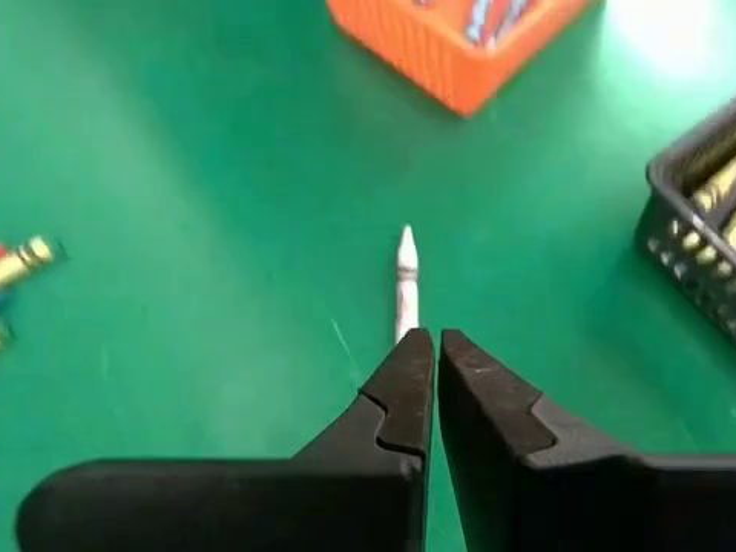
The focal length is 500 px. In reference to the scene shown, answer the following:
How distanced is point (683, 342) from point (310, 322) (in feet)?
0.496

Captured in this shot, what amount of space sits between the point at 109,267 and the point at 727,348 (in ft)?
0.851

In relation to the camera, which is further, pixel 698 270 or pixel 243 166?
pixel 243 166

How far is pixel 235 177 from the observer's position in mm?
232

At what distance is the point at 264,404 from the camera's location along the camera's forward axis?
197mm

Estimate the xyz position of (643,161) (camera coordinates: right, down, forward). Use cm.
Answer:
(12.7, -5.3, 22.1)

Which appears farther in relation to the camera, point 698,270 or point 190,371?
point 190,371

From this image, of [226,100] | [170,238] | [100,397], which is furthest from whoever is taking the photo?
[226,100]

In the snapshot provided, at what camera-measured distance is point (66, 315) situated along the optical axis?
0.704 feet

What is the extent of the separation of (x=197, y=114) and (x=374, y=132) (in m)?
0.087

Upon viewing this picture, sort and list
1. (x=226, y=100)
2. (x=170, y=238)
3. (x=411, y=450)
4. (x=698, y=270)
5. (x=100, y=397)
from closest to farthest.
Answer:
(x=411, y=450)
(x=698, y=270)
(x=100, y=397)
(x=170, y=238)
(x=226, y=100)

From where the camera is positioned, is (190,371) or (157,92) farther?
(157,92)

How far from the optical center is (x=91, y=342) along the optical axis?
8.26 inches

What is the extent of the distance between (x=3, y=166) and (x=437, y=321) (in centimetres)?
21.5

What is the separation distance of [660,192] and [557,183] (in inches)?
2.54

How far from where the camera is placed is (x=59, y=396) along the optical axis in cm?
20.3

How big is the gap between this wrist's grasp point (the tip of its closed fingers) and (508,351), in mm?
98

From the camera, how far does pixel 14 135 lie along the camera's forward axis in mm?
248

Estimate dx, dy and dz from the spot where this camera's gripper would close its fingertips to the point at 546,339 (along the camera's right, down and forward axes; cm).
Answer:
(5.5, 0.8, 8.9)

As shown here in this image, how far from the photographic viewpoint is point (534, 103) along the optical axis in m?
0.236

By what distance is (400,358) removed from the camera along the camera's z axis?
0.293ft

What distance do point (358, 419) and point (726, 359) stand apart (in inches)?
7.46

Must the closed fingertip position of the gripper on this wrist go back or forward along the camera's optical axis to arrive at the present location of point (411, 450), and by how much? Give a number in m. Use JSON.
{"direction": "back", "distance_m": 0.048}

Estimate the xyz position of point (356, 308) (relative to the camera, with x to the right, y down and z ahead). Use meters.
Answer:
(-0.004, 0.014, 0.207)

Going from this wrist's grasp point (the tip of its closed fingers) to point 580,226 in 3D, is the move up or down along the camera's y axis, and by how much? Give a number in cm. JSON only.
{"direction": "up", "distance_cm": 4.0}

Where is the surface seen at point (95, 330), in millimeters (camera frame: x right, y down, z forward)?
(-112, 22, 212)

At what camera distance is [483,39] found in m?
0.239
